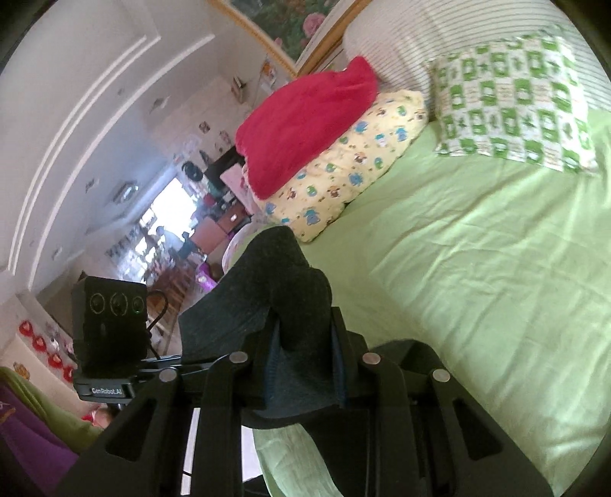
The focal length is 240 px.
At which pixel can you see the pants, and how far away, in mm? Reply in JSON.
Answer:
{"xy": [275, 297], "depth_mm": 111}

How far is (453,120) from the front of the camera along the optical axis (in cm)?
32.5

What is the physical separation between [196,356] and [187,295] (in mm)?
4335

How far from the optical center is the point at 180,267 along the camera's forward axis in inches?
158.11

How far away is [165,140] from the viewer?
2383 millimetres

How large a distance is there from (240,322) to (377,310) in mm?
214

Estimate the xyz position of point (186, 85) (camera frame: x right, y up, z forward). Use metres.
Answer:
(-1.345, 1.876, 1.917)

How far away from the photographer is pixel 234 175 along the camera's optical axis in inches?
72.52

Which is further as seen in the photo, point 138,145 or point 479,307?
point 138,145

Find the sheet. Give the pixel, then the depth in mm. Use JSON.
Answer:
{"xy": [477, 267], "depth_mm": 223}

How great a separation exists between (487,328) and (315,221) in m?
0.41

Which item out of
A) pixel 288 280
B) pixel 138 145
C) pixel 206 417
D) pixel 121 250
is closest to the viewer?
pixel 206 417

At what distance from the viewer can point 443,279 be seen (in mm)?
252

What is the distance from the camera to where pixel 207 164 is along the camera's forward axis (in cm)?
272.0

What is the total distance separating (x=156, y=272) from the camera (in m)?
4.12

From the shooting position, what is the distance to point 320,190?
1.688ft

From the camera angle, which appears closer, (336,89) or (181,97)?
(336,89)

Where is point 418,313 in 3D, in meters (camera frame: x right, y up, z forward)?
(0.137, -0.075, 0.250)

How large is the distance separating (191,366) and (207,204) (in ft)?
9.63
